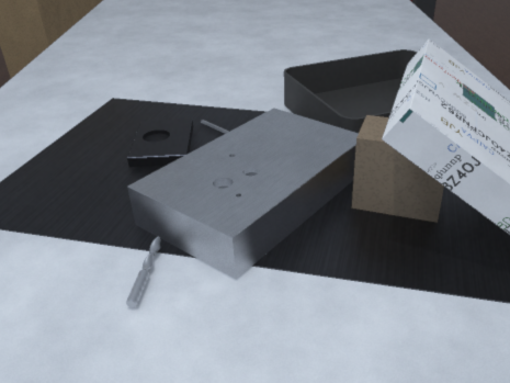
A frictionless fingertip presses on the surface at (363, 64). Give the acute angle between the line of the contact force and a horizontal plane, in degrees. 0°
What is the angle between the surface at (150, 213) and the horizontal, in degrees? 90°
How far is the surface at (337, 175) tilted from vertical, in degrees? 0°
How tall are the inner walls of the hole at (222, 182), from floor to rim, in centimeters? 0.8 cm
